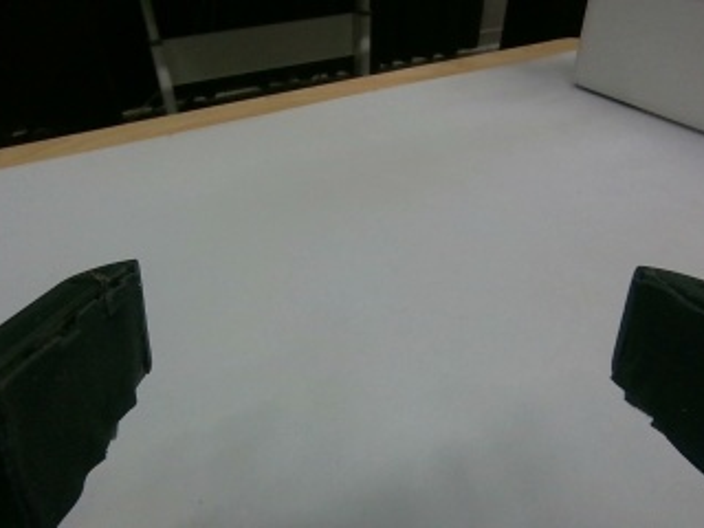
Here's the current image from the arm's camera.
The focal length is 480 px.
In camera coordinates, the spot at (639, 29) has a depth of 0.398 m.
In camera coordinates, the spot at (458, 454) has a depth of 0.173 m.
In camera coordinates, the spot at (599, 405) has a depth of 0.190 m.
